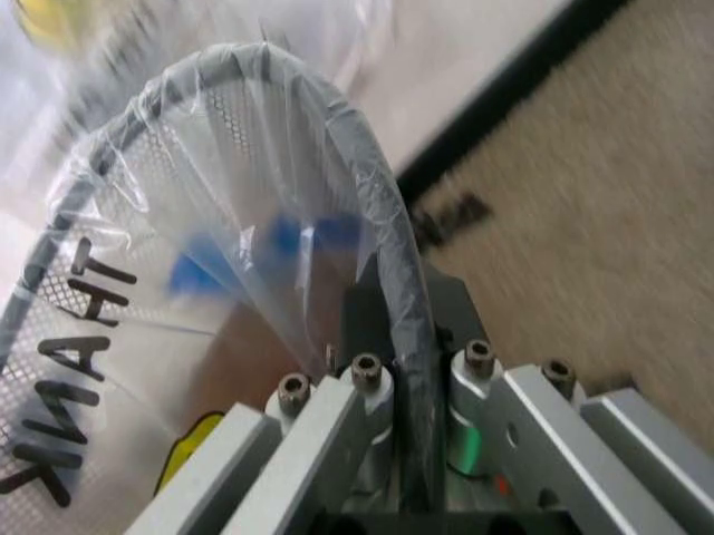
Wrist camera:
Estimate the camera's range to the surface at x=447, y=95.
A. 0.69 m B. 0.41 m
B
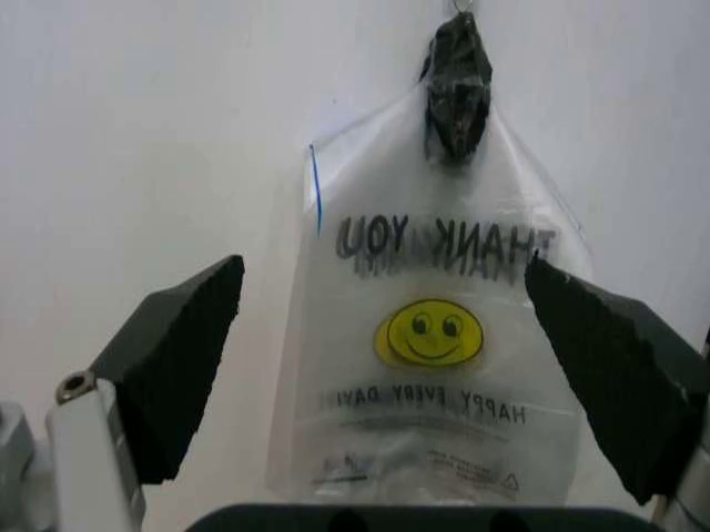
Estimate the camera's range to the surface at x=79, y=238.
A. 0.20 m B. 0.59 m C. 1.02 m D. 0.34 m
D
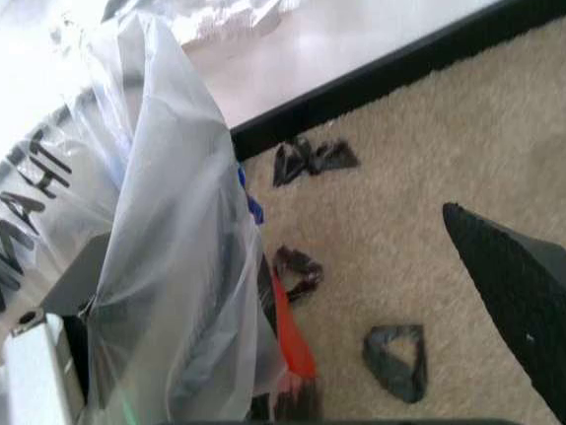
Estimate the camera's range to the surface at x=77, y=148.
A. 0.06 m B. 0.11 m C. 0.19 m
C
